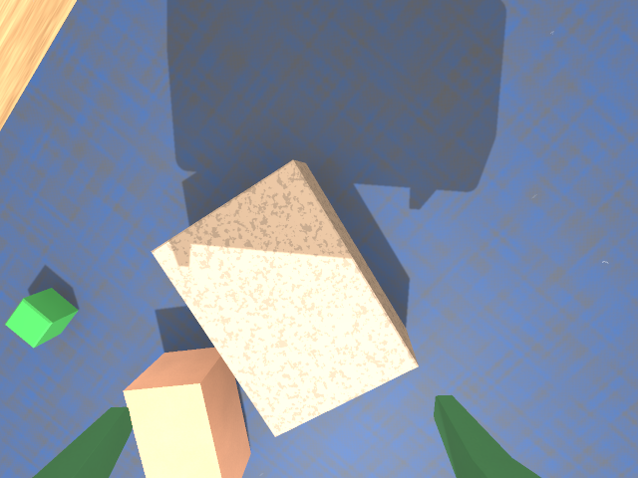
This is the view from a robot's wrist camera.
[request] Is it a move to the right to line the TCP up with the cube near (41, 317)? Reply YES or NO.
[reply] NO
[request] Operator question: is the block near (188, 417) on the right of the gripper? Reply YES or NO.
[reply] NO
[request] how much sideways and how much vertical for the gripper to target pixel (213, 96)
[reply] left: 4.1 cm, up: 10.4 cm
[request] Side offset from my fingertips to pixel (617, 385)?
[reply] right: 17.8 cm
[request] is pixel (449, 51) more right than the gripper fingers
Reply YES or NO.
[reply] YES
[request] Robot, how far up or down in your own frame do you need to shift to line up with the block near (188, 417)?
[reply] down: 5.1 cm
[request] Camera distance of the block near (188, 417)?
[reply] 18.3 cm
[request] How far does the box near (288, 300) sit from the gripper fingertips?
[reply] 5.4 cm
